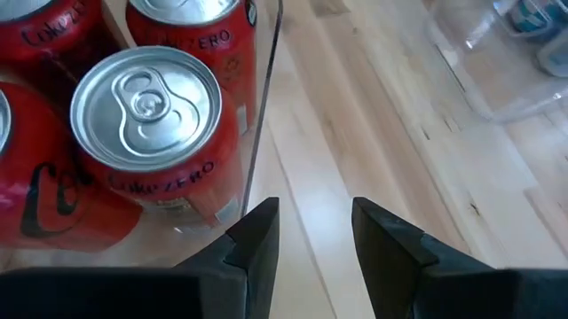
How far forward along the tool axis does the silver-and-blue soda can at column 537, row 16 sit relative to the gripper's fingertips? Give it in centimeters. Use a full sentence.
Looking down the gripper's axis, the fingertips are behind the silver-and-blue soda can at column 537, row 16 by 24.7cm.
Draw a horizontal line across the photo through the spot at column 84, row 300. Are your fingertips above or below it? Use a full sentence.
The fingertips appear above the spot at column 84, row 300 in the photo.
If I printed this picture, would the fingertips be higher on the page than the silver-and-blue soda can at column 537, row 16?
No.
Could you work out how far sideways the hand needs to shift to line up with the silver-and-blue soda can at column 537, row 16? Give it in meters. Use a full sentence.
For the fingers to line up with the silver-and-blue soda can at column 537, row 16, the hand should shift 0.256m right.
